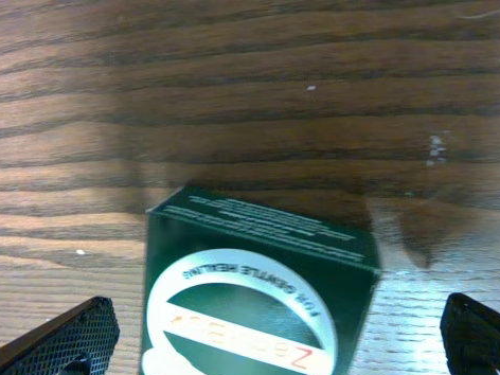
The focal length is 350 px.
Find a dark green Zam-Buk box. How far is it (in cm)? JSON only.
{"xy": [262, 273], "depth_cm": 9.1}
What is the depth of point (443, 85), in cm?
9.3
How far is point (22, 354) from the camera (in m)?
0.06
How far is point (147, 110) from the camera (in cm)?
11.2
